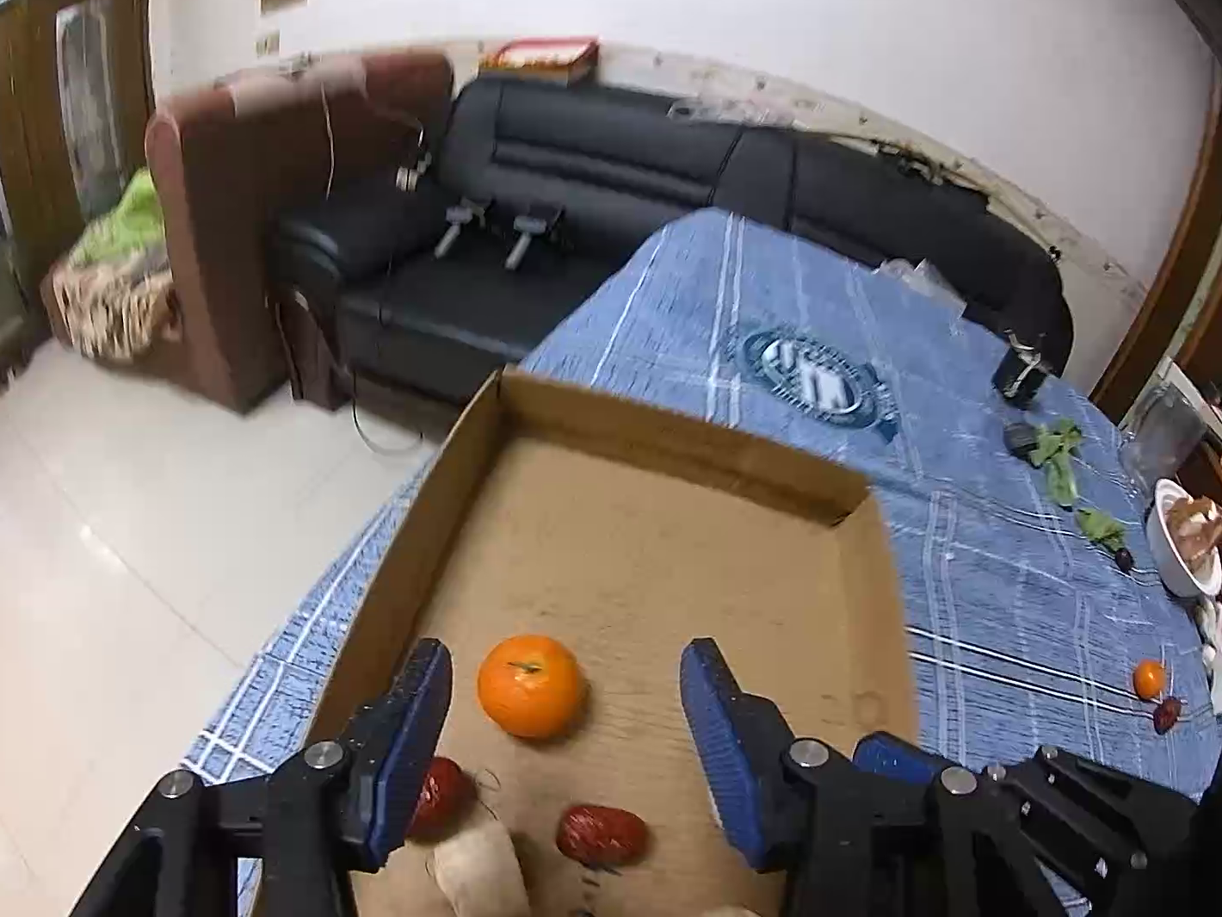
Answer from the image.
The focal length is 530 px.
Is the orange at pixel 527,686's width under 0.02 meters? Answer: Nope
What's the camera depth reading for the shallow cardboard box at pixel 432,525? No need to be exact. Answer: 0.21 meters
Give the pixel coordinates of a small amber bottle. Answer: Not in frame
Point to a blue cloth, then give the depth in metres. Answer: 1000,553, 0.28 meters
